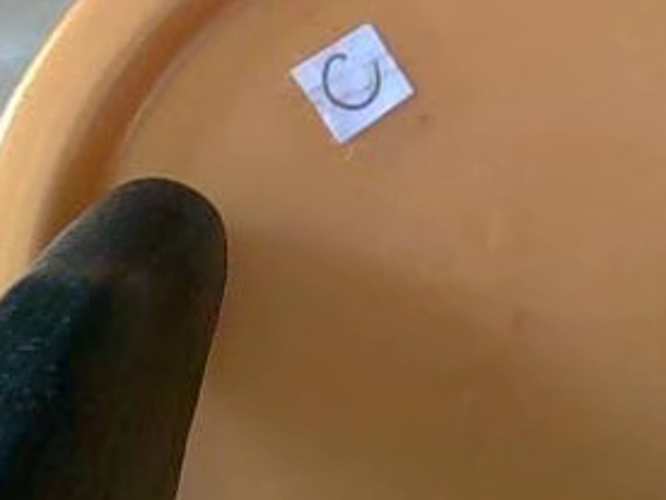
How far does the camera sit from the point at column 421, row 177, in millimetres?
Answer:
107
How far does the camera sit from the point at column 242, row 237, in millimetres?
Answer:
108
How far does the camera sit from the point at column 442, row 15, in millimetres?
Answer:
107
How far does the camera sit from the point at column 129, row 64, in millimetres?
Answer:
107
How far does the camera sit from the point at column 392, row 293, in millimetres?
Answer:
106
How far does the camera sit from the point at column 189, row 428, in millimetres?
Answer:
99
